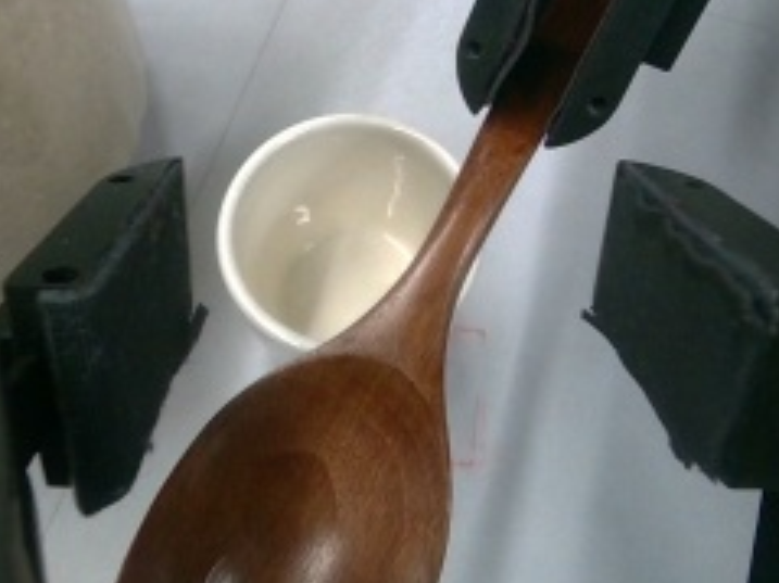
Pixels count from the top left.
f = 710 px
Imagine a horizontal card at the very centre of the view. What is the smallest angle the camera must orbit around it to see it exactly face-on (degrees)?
18
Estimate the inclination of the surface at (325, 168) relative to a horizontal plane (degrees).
87
